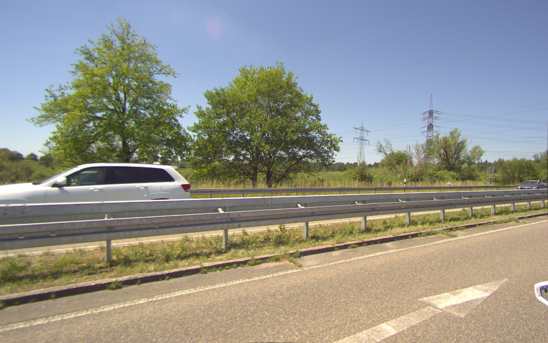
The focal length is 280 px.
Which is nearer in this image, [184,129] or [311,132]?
[184,129]

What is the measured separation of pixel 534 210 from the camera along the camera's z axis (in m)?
12.1

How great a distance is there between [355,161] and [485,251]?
105 ft

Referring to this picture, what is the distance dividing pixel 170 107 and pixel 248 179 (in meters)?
14.4

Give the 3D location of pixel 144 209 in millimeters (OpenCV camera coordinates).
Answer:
(-2354, 618, 5037)

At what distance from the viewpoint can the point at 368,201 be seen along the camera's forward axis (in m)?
7.18

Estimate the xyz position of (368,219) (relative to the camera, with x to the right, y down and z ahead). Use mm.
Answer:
(2864, 1359, 8756)

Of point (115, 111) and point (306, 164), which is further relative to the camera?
point (306, 164)

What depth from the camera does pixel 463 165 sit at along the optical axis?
5634cm

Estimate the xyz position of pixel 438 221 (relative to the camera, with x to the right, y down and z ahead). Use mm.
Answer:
(4856, 1371, 8387)

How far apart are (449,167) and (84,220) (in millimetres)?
65348

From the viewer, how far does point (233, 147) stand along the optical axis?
27.0m

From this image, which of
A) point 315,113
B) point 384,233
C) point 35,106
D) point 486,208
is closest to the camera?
point 384,233

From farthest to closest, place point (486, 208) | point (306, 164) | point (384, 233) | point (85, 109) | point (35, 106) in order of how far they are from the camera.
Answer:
1. point (306, 164)
2. point (85, 109)
3. point (35, 106)
4. point (486, 208)
5. point (384, 233)

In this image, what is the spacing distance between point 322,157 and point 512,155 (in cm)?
7067

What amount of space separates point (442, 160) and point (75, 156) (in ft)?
198

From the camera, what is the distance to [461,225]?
8468 millimetres

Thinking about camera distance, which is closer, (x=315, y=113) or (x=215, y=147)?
(x=215, y=147)

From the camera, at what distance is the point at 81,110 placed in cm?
1882

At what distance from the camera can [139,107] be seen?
81.6 ft

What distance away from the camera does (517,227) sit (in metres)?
8.37

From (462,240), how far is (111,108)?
22900 mm

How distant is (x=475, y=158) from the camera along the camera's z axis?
55.8m
